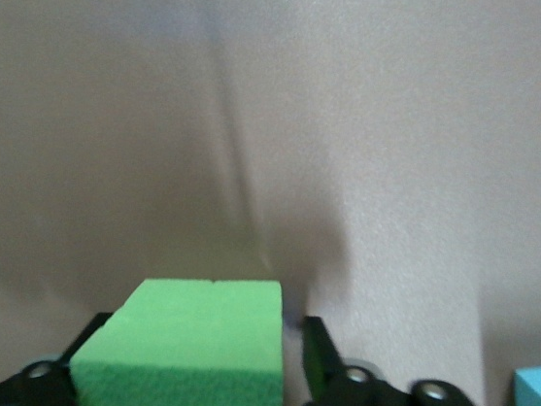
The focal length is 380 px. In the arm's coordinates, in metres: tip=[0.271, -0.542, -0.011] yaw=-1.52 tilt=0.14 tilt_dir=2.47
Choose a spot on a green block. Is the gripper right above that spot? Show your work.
Green block: at (191, 350)
Spot straight below the gripper: (209, 340)
Error right in the image ≈ 0.005 m (measured parallel to the ground, though from here the point appears left of the landing spot)
Error up in the image ≈ 0.030 m (measured parallel to the ground, though from here the point appears below the landing spot)
Image right, in the arm's axes = (cos(yaw), sin(yaw)) = (cos(-1.52), sin(-1.52)) = (0.051, -0.999)
Image up, in the arm's axes = (-sin(yaw), cos(yaw)) = (0.999, 0.051)
Move = error right · image right + error up · image up = 0.005 · (0.051, -0.999) + 0.030 · (0.999, 0.051) = (0.030, -0.003) m
Goal = tip + move = (0.271, -0.542) + (0.030, -0.003) = (0.301, -0.545) m
Length of the move = √(0.030² + (-0.003)²) = 0.030 m
Lined up (within 0.02 m)? 0.030 ≥ 0.02, so no
